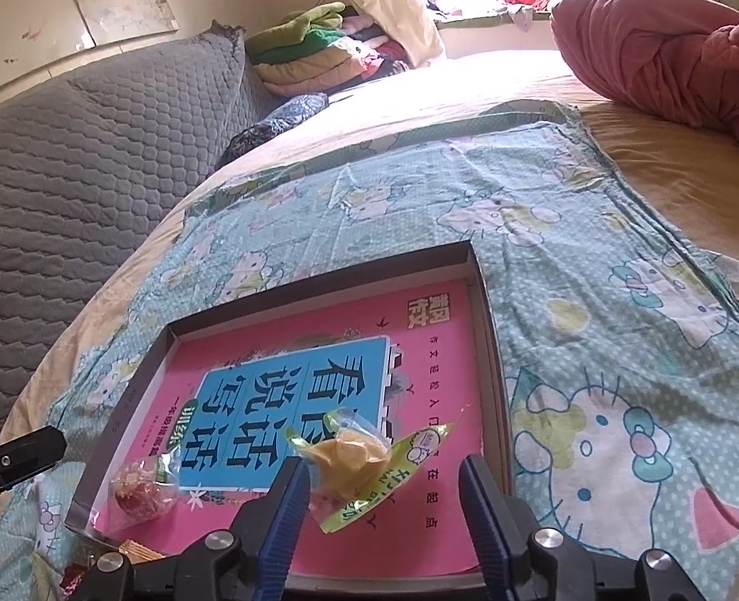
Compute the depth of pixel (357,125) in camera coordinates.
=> around 32.7 inches
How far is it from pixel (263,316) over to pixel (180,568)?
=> around 11.2 inches
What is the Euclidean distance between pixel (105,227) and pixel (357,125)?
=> around 24.6 inches
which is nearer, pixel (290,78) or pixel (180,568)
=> pixel (180,568)
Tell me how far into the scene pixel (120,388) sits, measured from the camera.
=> around 13.5 inches
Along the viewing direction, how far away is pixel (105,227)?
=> around 29.0 inches
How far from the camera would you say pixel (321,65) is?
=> around 60.8 inches
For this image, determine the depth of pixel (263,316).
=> around 13.1 inches
